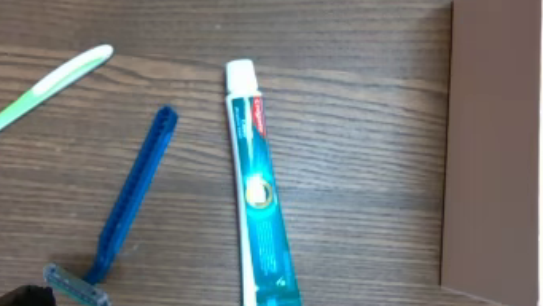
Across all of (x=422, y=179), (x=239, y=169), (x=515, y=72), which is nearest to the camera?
(x=515, y=72)

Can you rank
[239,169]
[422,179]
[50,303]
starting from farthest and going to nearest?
[422,179], [239,169], [50,303]

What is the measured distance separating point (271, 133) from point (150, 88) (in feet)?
0.249

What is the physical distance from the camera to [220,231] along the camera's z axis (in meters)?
0.299

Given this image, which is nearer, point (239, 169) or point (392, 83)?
point (239, 169)

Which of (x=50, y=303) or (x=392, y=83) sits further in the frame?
(x=392, y=83)

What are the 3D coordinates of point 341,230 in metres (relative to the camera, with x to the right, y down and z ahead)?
(0.042, 0.045, 0.306)

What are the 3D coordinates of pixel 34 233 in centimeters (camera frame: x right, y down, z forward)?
(-12.9, 4.4, 29.0)

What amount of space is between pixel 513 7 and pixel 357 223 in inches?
5.76

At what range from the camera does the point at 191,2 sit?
0.317 meters

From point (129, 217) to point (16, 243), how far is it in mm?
62

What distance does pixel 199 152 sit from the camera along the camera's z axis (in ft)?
1.000

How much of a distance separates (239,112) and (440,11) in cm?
15.3

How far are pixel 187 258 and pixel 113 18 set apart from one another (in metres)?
0.148

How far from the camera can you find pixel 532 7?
0.234 metres

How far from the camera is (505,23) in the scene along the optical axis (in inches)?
10.10

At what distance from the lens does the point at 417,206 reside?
0.311 metres

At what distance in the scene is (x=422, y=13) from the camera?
1.083ft

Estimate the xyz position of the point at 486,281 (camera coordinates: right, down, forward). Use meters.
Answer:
(0.106, 0.063, 0.251)

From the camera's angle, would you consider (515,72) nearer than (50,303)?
No

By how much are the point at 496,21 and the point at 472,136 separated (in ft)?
0.208

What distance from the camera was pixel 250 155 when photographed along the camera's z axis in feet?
0.940

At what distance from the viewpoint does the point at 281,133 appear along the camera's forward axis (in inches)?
12.23
